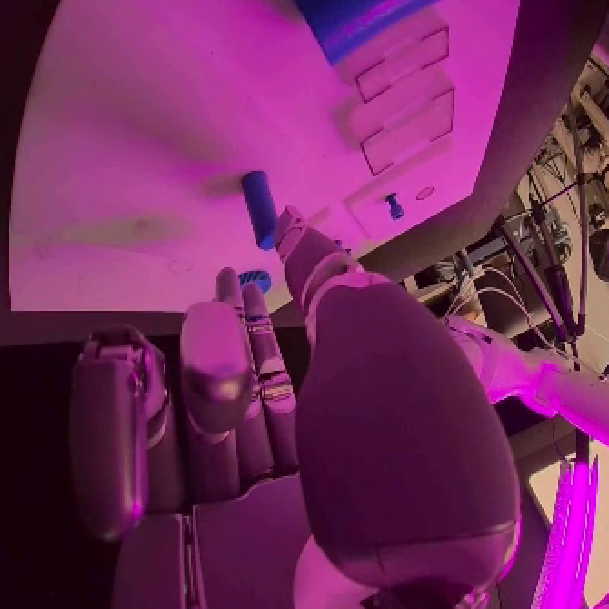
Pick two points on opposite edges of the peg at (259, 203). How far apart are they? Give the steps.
True span: about 4.4 cm
Edges: (251, 171), (272, 249)
Span in pixels = sqrt((272 - 251)^2 + (249 - 171)^2) = 81 px
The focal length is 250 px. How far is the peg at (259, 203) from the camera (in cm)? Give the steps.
Distance from the camera = focal length * true span / span in pixels = 250 * 4.4 / 81 = 13.6 cm
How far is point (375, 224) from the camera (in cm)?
27.7
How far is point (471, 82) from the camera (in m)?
0.121
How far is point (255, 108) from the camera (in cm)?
10.6
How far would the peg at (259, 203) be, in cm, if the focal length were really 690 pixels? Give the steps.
Distance from the camera = focal length * true span / span in pixels = 690 * 4.4 / 81 = 37.5 cm
